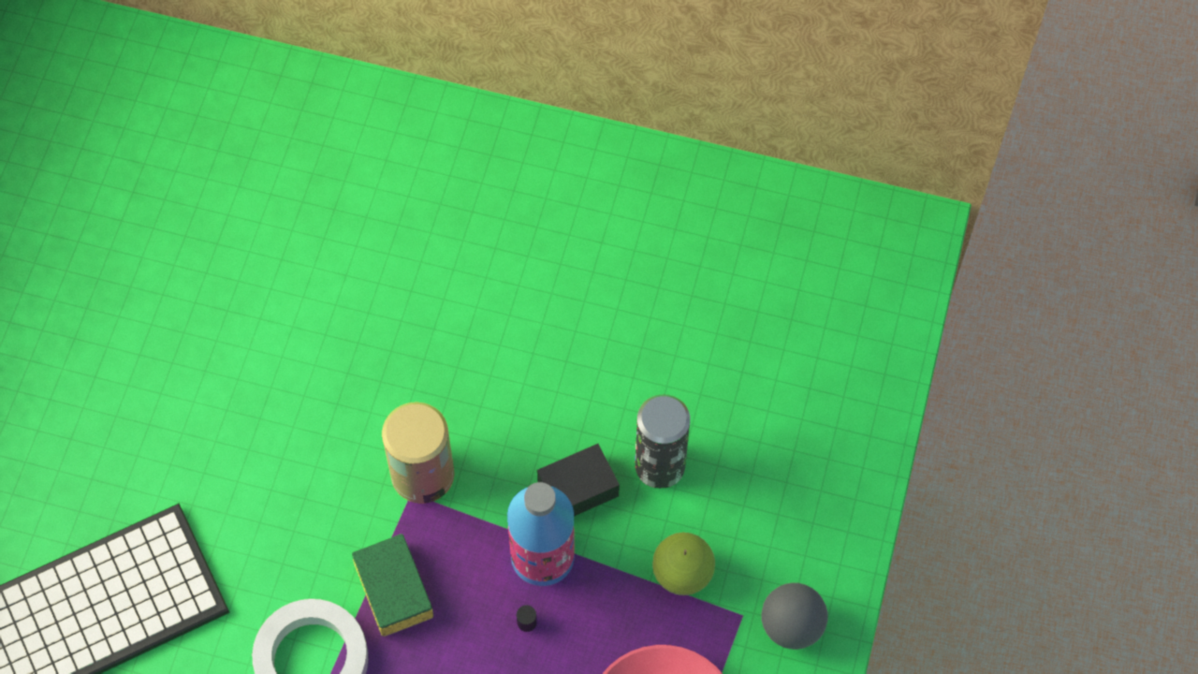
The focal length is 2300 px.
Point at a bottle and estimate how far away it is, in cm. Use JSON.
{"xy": [541, 534], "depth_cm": 224.2}
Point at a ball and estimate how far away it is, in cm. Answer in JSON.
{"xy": [795, 616], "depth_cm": 228.0}
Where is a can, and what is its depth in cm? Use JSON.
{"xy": [418, 452], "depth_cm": 228.9}
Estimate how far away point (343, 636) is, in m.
2.31
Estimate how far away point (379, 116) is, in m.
2.59
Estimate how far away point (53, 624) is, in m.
2.33
